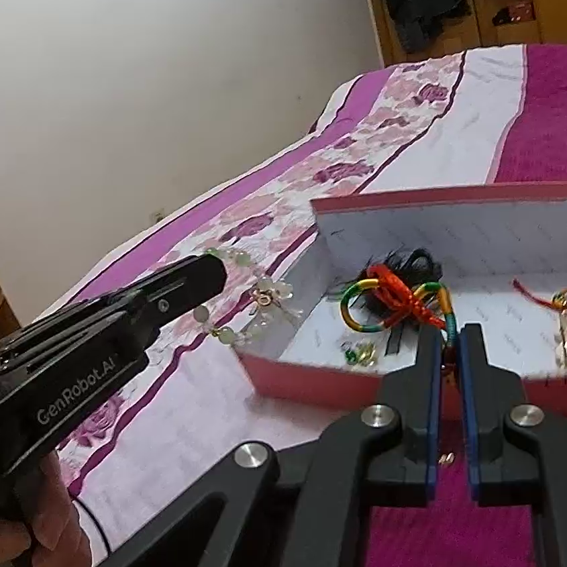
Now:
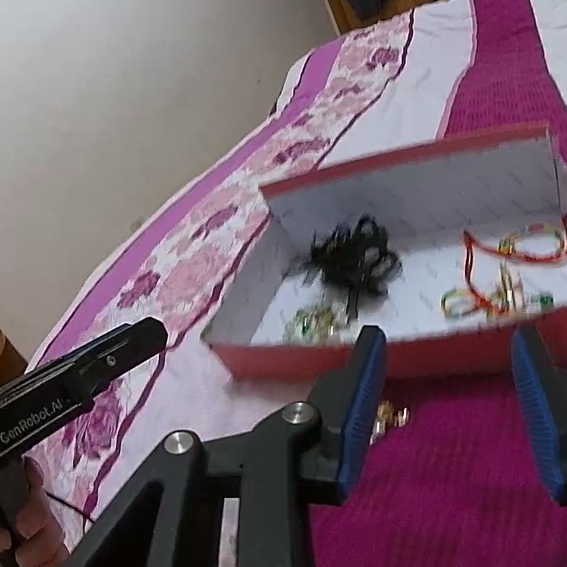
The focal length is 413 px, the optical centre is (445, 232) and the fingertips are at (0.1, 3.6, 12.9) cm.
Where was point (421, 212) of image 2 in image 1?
[475, 254]
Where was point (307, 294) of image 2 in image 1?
[346, 318]
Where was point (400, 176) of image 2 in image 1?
[463, 214]
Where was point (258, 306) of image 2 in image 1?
[290, 322]
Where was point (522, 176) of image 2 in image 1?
out of view
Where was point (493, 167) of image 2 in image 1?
[556, 219]
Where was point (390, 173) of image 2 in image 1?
[453, 209]
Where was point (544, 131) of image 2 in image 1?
out of view
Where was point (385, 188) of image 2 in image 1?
[443, 224]
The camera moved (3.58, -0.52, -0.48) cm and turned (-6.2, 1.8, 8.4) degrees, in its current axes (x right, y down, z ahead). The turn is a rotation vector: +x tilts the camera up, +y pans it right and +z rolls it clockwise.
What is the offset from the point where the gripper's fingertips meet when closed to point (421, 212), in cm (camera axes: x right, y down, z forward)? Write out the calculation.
In image 1: (475, 254)
Lens distortion: small
Corrected for the turn = (475, 254) rotated by (6.2, -1.8, -8.4) degrees = (462, 206)
Shift in x = 462 - 421 = 41 px
Pixels from centre = 462 - 445 = 17 px
Depth = (focal length * move right - pixels from centre * move ahead) / shift = (413 * 3.58 - 17 * (-0.48)) / 41 = (1478.54 - (-8.16)) / 41 = 1486.7 / 41 = 36.3 cm
Right of the camera = (x - centre x) * depth / focal length = (421 - 445) * 36.3 / 413 = -2.1 cm
Down from the camera = (y - centre y) * depth / focal length = (212 - 232) * 36.3 / 413 = -1.8 cm
From the fingertips = (right, down, depth) - fingertips = (-2.1, -1.8, 36.3) - (0.1, 3.6, 12.9) = (-2.2, -5.4, 23.4) cm
Is that point where the fingertips would close? no
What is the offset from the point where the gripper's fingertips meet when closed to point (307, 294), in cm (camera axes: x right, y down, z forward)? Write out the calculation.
In image 1: (346, 318)
Lens distortion: too large to triangulate
Depth ~ 34.8 cm
Right of the camera ~ -12.2 cm
Down from the camera ~ 5.4 cm
From the fingertips = (right, down, depth) - fingertips = (-12.2, 5.4, 34.8) - (0.1, 3.6, 12.9) = (-12.3, 1.8, 21.9) cm
Is that point where the fingertips would close? no
